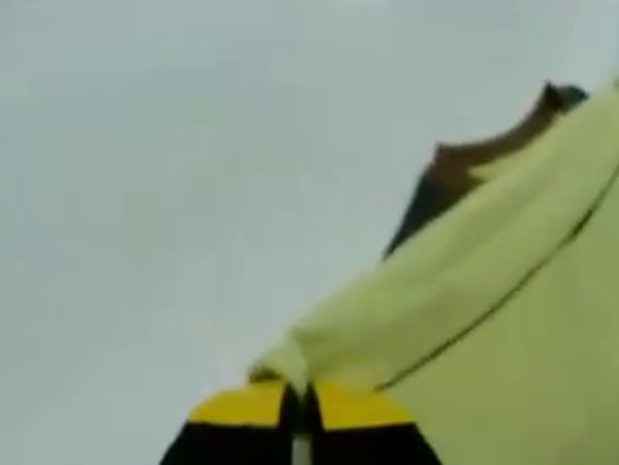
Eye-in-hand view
Length of the straight line joining the spot at (128, 126) and the spot at (339, 315) in millimetres? No need to be exact. Leave out the unit. -> 188
What distance separates the spot at (98, 326) from the camera in millimetres? No need to be exact. Leave out the unit. -> 152
Would you say the spot at (339, 315) is behind the spot at (128, 126), depth-wise, from the camera's view? -> nope
